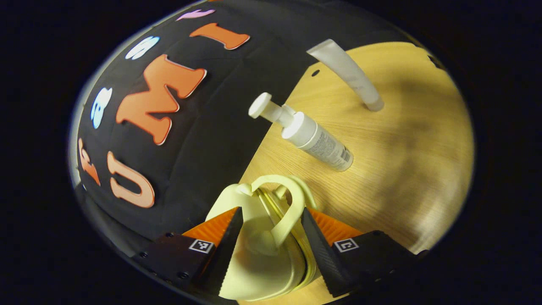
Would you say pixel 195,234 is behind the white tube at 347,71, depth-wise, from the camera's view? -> No.
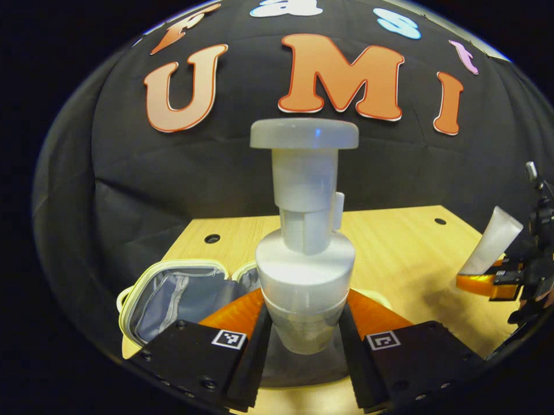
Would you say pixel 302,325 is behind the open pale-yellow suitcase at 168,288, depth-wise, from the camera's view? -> No.
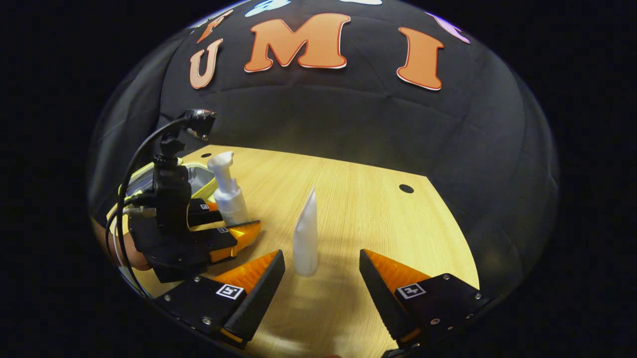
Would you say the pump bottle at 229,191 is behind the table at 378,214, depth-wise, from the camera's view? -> No.
